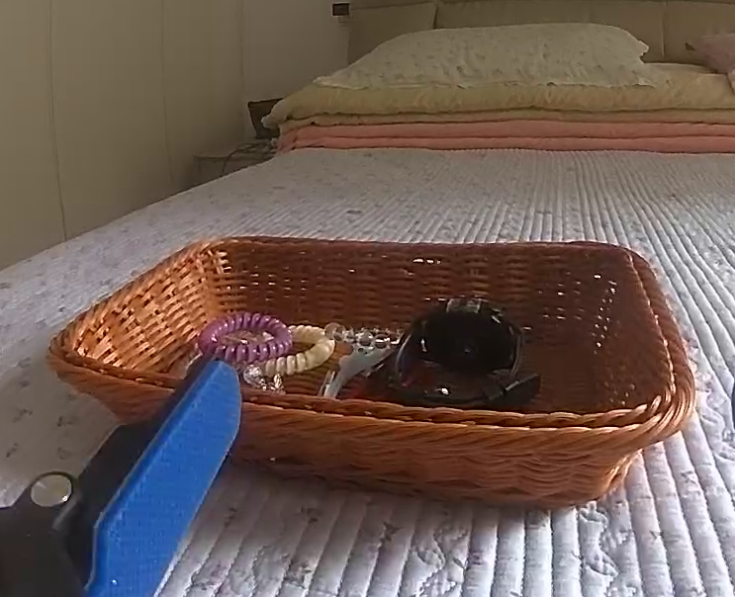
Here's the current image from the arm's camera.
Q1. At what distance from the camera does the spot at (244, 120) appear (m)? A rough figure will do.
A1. 2.2 meters

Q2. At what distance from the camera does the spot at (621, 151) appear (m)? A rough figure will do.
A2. 1.1 meters

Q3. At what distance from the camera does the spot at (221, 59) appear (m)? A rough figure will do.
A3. 2.0 meters

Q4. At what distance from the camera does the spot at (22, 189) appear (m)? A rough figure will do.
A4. 1.3 meters

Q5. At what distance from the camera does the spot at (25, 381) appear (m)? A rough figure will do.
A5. 0.4 meters

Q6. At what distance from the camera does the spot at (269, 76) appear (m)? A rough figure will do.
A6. 2.1 meters

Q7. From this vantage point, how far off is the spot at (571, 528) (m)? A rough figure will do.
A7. 0.2 meters

